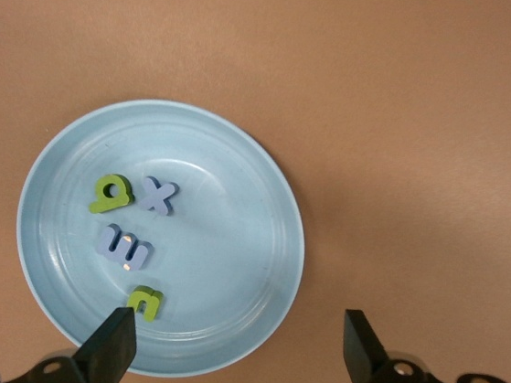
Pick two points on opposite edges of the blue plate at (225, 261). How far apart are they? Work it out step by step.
True size ≈ 19.7 cm
Edge pixels: (30, 174), (293, 299)
Size in the image = √((293 - 30)² + (299 - 174)²) = 291 px
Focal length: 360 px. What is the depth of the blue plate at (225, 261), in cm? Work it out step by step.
Distance = focal length · true size / size in the image = 360 · 19.7 / 291 = 24.4 cm
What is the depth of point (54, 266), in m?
0.261
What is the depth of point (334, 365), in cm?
28.2
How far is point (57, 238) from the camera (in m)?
0.260
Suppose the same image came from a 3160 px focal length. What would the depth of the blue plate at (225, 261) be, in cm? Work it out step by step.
Distance = focal length · true size / size in the image = 3160 · 19.7 / 291 = 213.9 cm
